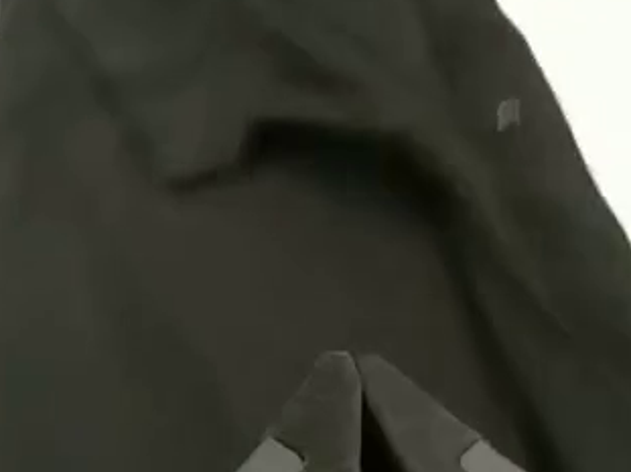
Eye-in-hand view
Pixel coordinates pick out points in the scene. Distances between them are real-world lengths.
| distance from pixel <155, 128> to pixel <256, 416> | 13.1 centimetres. |
| which nearer pixel <155, 128> or pixel <463, 312> | Pixel <463, 312>. |
| pixel <463, 312> ↔ pixel <268, 276> distance | 6.9 centimetres. |
| pixel <185, 27> camera distance | 30.6 centimetres. |
| range to pixel <494, 406> | 20.5 centimetres. |
